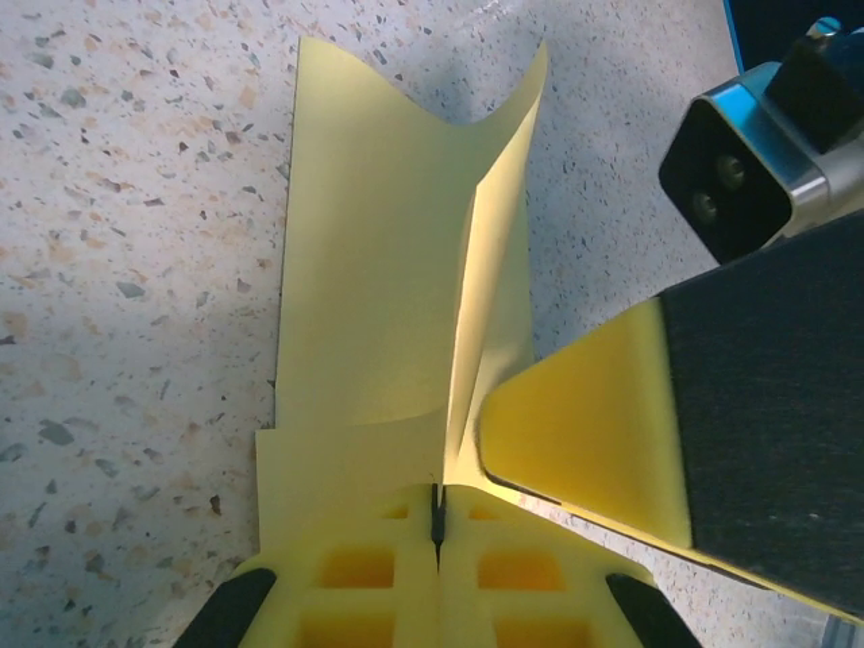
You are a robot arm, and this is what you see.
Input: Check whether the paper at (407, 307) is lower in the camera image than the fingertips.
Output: no
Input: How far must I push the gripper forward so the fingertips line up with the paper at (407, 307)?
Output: 59 mm
